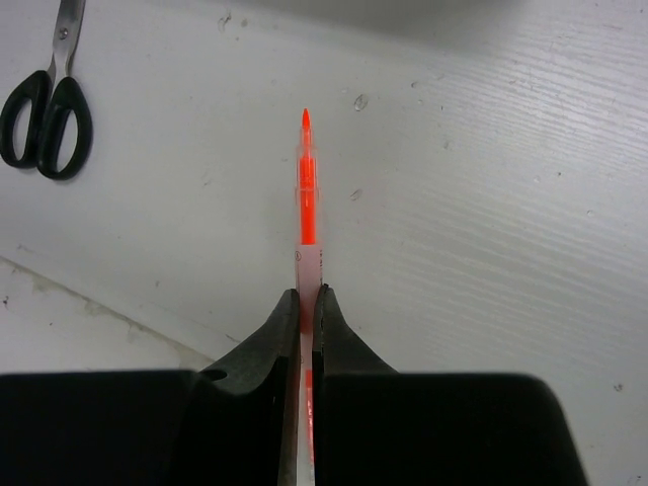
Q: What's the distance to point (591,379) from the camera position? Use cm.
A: 18.0 cm from the camera.
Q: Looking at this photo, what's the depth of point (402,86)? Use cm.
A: Close to 19.4 cm.
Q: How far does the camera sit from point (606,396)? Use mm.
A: 179 mm, roughly.
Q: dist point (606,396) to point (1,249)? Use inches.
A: I'd say 14.1 in.
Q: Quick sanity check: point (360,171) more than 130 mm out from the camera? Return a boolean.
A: true
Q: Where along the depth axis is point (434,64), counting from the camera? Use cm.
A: Estimated at 18.9 cm.
